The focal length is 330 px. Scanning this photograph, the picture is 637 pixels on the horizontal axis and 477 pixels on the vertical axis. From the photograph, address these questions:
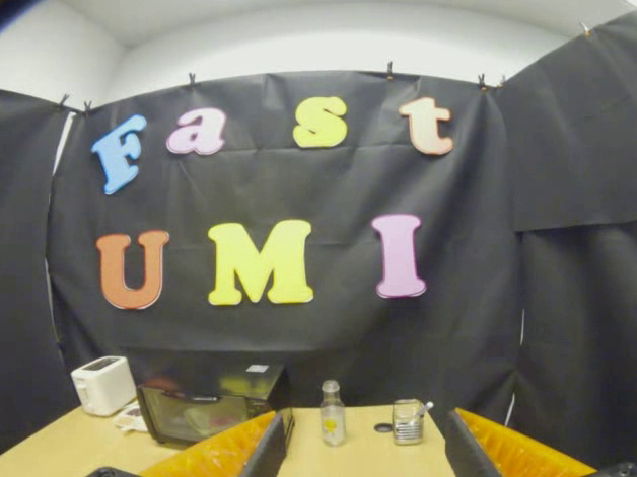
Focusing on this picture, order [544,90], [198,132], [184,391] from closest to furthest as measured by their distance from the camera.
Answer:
[184,391]
[544,90]
[198,132]

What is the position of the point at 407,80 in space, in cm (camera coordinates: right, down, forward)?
(34.7, -79.7, 121.8)

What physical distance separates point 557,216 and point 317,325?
87.8cm

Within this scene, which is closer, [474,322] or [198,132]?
[474,322]

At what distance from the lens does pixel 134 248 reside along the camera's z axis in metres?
1.052

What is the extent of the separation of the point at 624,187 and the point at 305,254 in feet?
3.288

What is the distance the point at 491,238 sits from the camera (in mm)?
1026

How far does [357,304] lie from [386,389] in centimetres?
33.8

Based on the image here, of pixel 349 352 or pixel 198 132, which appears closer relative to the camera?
pixel 349 352

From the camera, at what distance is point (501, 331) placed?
94.4 centimetres

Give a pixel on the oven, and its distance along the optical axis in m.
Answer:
[213, 404], 0.587 m

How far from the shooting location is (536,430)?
0.719 m

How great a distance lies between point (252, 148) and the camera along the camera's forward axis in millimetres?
1158

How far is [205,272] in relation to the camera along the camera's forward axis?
1.064 metres

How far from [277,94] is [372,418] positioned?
1352 mm

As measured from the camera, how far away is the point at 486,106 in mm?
1157

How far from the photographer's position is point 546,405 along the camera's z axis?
0.718m

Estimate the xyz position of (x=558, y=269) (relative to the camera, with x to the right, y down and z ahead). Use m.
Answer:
(0.738, 0.078, 0.805)
